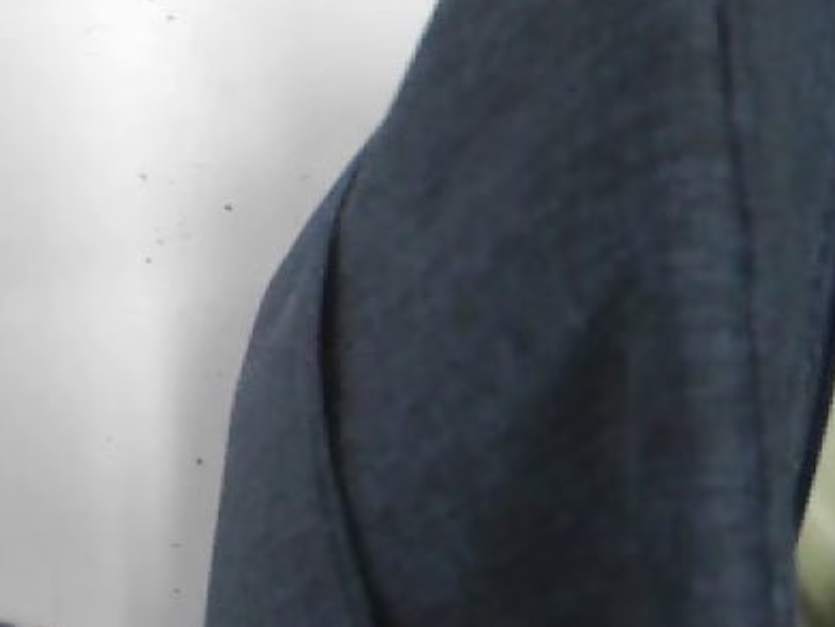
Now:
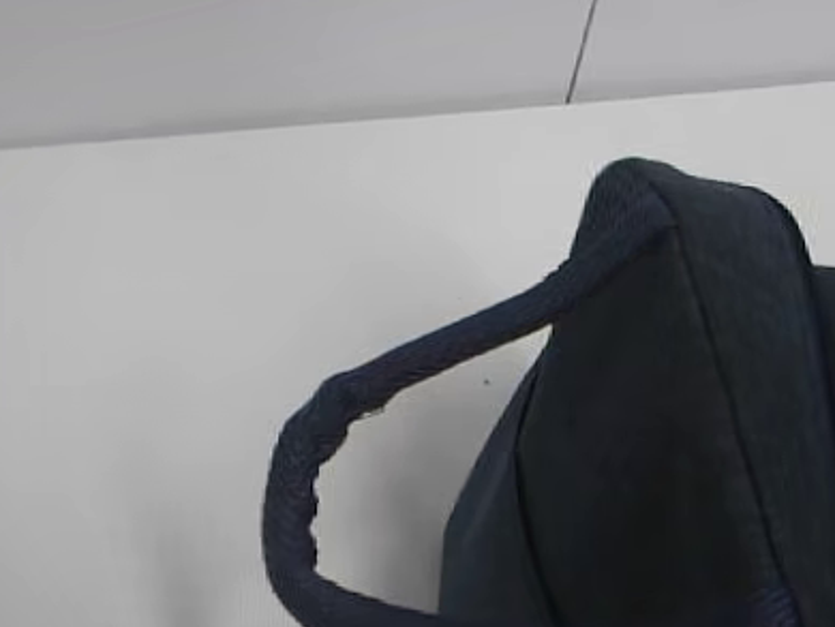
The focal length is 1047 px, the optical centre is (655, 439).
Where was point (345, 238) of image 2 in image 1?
out of view
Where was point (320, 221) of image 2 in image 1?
out of view
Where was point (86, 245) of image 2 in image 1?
out of view
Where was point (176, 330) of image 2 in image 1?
out of view
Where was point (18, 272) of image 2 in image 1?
out of view
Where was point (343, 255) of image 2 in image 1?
out of view
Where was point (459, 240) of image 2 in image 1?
out of view
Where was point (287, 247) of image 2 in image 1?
out of view
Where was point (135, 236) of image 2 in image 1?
out of view
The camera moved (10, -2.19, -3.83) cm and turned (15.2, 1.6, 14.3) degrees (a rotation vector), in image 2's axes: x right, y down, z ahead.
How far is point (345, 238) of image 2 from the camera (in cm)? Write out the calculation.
In image 1: out of view, so can't triangulate
Estimated depth ≈ 36.7 cm
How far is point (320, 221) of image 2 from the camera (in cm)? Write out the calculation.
In image 1: out of view, so can't triangulate
Estimated depth ≈ 36.8 cm
